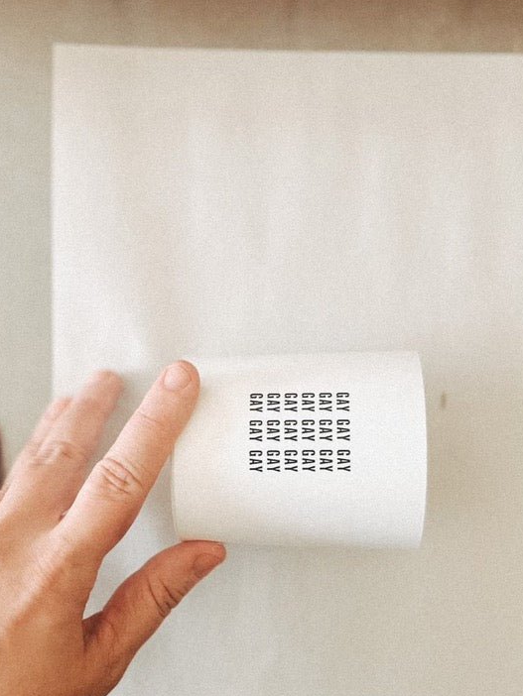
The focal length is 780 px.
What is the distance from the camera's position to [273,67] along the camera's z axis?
54 cm

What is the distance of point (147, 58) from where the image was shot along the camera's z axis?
0.54m

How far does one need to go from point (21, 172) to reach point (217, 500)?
0.27 m

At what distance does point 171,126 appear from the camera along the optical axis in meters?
0.54

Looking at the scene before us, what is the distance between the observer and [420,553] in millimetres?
524

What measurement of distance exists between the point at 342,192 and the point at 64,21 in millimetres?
222

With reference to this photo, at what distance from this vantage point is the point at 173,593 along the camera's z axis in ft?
1.52

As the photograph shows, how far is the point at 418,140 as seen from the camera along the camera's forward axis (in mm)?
538

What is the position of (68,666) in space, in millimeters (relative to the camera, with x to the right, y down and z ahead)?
(-108, 180, 434)

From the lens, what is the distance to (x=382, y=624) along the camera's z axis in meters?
0.53

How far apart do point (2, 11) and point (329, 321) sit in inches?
12.1

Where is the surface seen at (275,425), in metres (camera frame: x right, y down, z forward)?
(0.01, 0.04, 0.43)

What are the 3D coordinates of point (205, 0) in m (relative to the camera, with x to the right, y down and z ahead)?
(-0.04, -0.24, 0.55)

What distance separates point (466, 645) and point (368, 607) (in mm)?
73

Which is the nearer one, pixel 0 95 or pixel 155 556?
pixel 155 556

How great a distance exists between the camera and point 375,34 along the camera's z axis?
0.55m

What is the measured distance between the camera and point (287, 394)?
1.41 feet

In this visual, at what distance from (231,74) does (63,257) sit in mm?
169

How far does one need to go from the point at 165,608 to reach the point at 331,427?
0.51 feet
